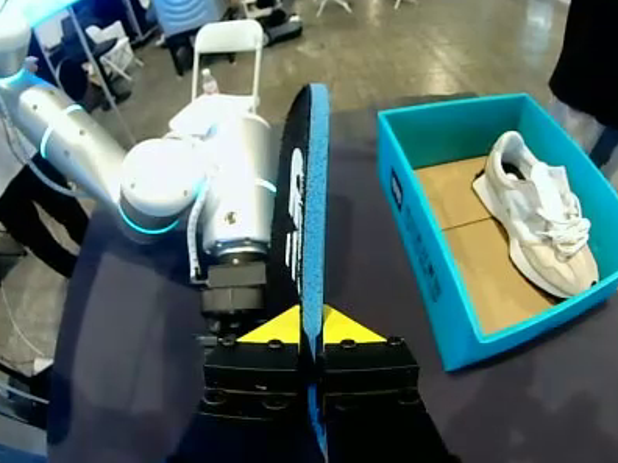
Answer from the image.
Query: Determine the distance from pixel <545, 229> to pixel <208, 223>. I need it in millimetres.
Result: I'd say 448 mm.
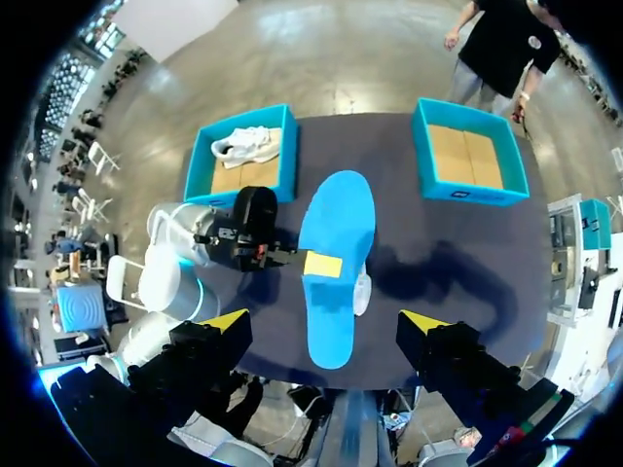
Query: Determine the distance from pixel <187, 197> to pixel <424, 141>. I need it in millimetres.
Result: I'd say 784 mm.
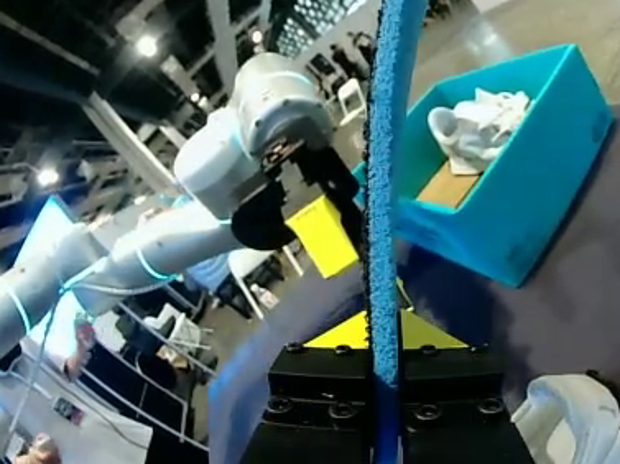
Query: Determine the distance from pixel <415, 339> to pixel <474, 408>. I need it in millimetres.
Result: I'd say 28 mm.
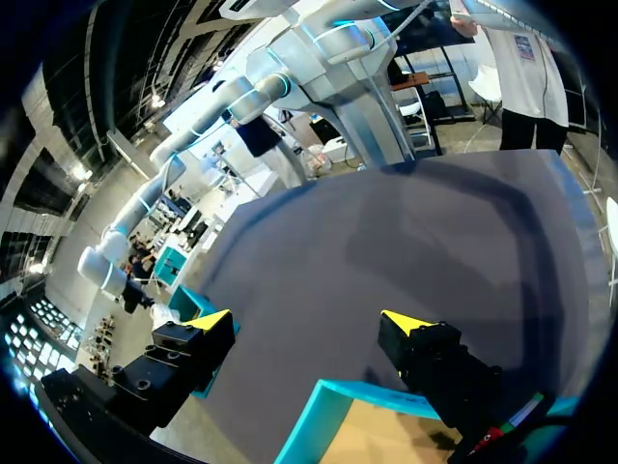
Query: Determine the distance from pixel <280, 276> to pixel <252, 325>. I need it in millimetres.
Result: I'd say 172 mm.
